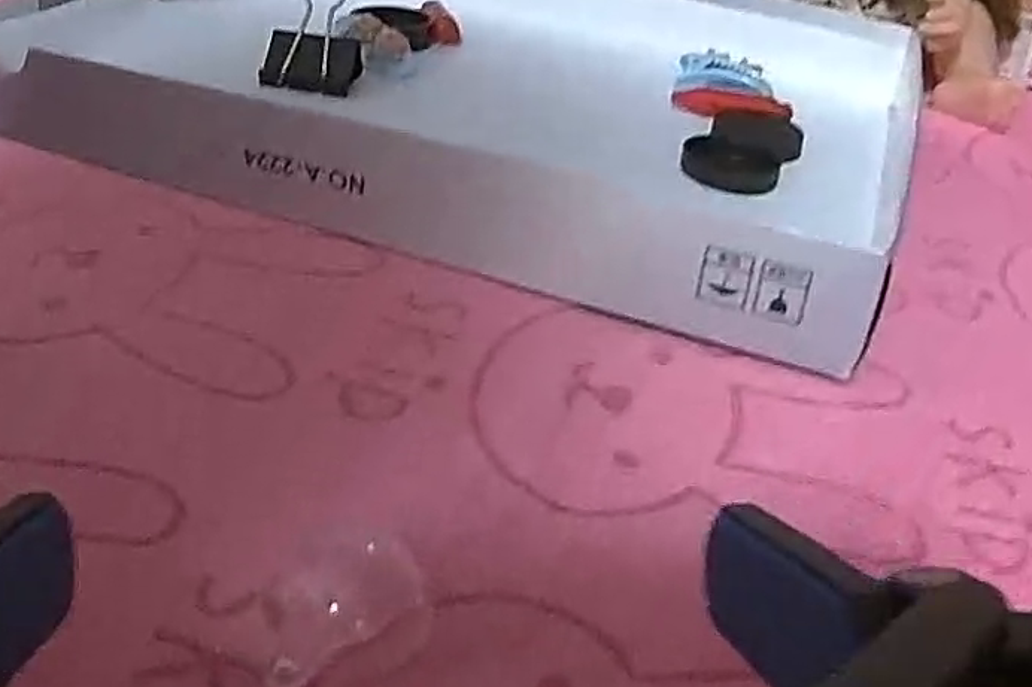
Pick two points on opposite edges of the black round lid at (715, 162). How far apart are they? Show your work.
Physical size: about 3.2 cm
Endpoints: (682, 151), (775, 182)
Apparent size = sqrt((775 - 682)^2 + (182 - 151)^2) = 98 px
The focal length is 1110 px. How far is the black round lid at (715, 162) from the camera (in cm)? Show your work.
Depth = focal length * physical size / apparent size = 1110 * 3.2 / 98 = 36.2 cm
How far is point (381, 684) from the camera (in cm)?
17.2
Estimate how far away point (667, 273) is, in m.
0.26
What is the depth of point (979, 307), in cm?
29.1
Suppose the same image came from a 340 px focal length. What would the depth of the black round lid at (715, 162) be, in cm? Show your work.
Depth = focal length * physical size / apparent size = 340 * 3.2 / 98 = 11.1 cm
